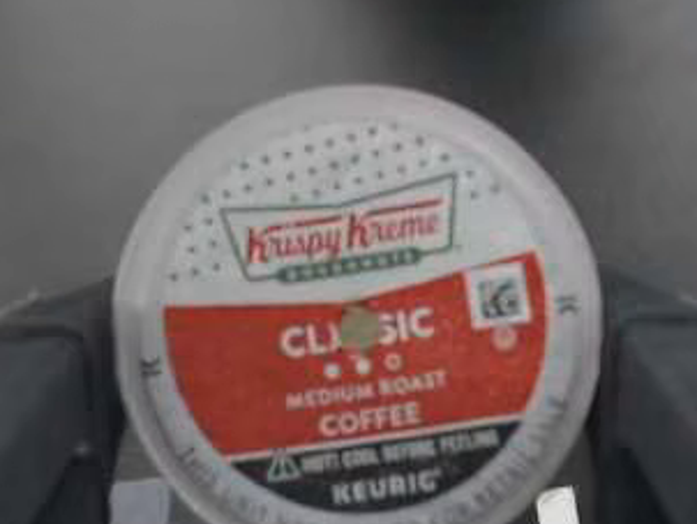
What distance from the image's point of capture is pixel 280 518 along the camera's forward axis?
0.115 metres

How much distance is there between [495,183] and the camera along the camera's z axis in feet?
0.368

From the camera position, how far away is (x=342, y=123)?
0.112 m

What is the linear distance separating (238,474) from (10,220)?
1.206ft

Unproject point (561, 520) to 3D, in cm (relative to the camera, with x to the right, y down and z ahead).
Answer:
(5.0, 6.1, 34.5)

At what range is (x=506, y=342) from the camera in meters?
0.113

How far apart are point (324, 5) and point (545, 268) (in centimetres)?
42.1

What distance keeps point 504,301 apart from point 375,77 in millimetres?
378

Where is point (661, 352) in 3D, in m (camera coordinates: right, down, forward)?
(0.021, 0.006, 0.099)

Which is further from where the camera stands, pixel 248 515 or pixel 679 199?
pixel 679 199

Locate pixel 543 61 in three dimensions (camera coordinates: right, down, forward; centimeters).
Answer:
(6.2, -6.4, 47.5)

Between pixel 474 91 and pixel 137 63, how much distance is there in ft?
0.409

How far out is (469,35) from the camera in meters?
0.493

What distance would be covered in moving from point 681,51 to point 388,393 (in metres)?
0.373

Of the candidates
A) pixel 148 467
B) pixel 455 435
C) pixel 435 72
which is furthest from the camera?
pixel 435 72

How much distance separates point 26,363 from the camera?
9.8 cm

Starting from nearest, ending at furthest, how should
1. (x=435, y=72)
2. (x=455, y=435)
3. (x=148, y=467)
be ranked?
(x=455, y=435) → (x=148, y=467) → (x=435, y=72)

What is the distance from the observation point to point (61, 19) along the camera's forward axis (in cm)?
55.0

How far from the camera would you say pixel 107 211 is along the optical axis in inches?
18.17

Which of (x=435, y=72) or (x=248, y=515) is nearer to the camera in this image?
(x=248, y=515)

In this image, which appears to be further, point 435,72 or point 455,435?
point 435,72

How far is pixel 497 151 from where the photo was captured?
11.2cm

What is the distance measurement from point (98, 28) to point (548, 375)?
451 mm
